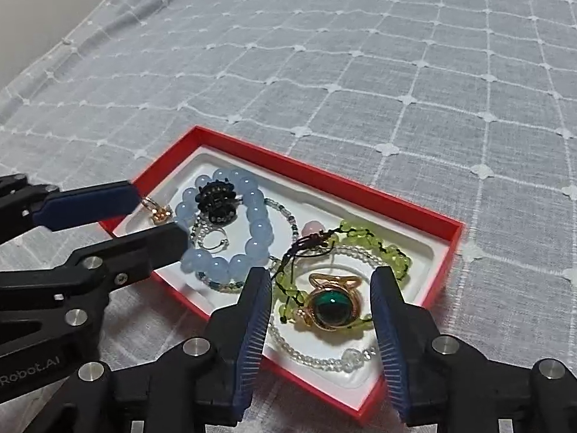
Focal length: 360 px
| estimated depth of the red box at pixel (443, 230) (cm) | 15.4 |
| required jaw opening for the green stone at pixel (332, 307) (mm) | 16 |
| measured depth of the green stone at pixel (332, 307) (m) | 0.138 |
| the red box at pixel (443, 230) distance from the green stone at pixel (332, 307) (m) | 0.060 |
